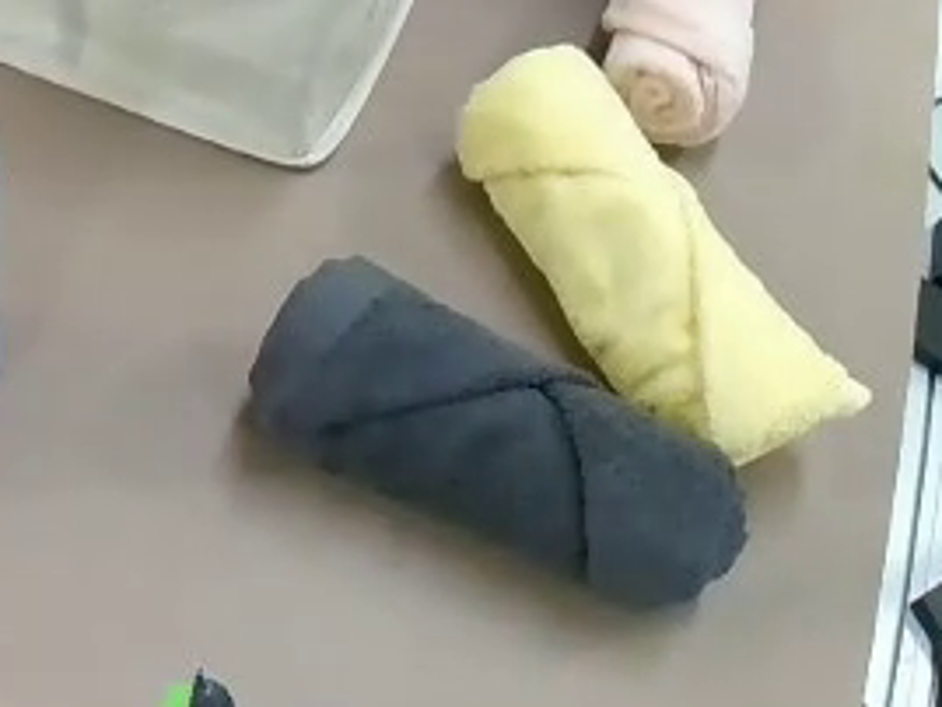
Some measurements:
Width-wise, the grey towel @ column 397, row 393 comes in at 7.2 centimeters.
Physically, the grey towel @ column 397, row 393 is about 20.7 centimeters in length.
